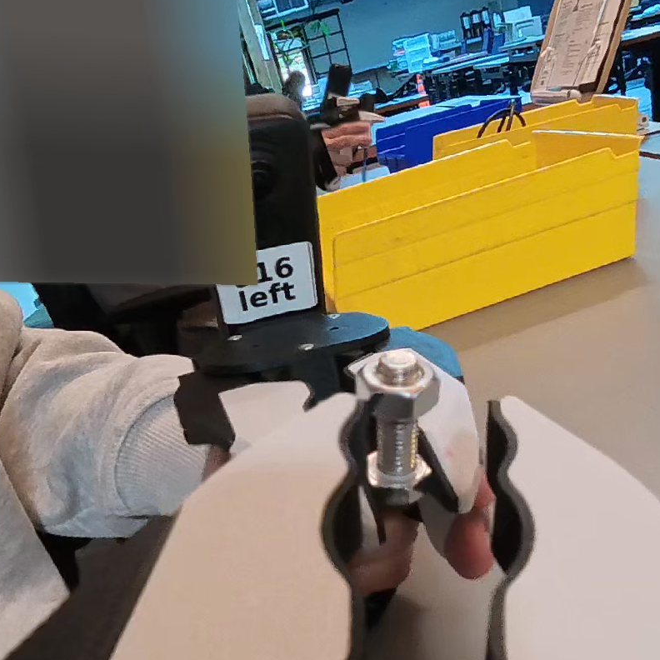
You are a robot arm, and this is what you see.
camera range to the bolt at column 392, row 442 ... 15 centimeters
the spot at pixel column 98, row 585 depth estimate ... 8 centimeters
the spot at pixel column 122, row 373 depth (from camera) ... 37 centimeters
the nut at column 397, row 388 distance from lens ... 15 centimeters
